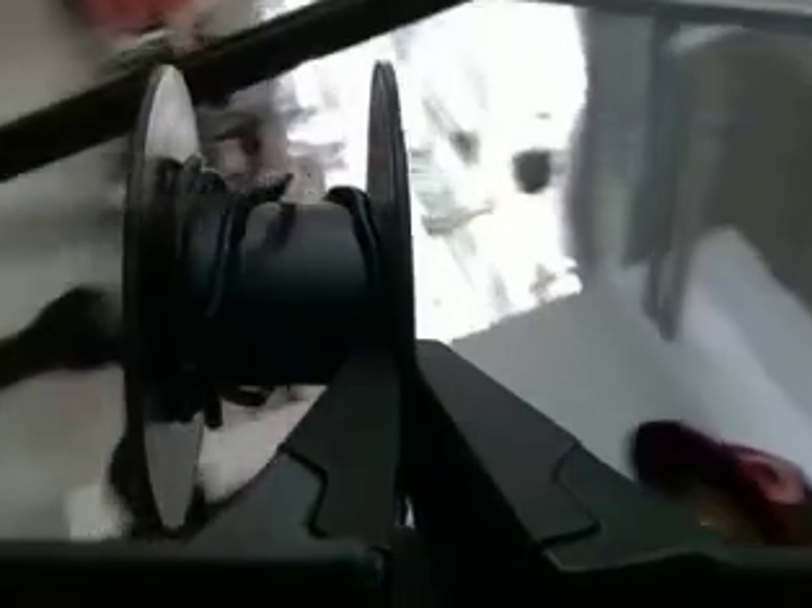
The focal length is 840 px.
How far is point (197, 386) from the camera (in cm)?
12.2
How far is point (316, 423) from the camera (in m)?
0.078
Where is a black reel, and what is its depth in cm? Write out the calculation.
Location: (265, 278)
Edges: (125, 291), (411, 302)
Size in the image = √((411 − 125)² + (302 − 291)²) = 286 px
Real size ≈ 3.8 cm
Distance from the camera = focal length × real size / size in the image = 840 × 3.8 / 286 = 11.2 cm
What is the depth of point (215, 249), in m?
0.121
